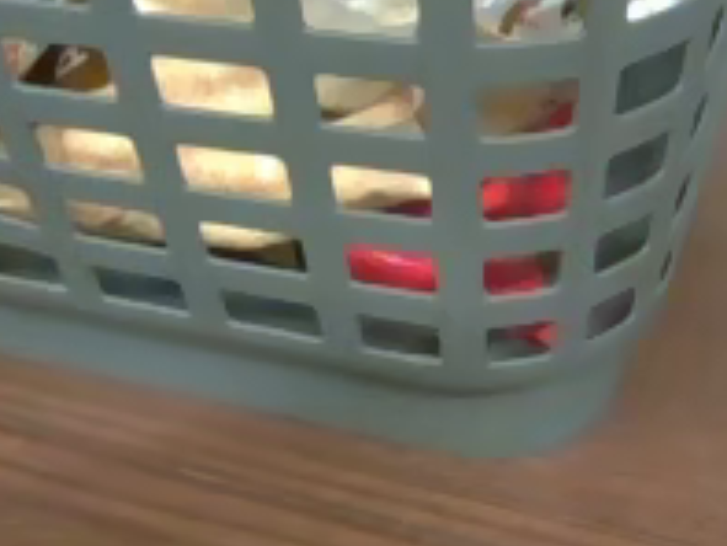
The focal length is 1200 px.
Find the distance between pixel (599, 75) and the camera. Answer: approximately 22.9 centimetres
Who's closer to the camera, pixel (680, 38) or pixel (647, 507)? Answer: pixel (680, 38)
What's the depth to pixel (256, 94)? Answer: approximately 26.2 centimetres
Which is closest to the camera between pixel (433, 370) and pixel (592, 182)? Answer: pixel (592, 182)
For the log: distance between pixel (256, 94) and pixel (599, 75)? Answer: approximately 7.6 centimetres
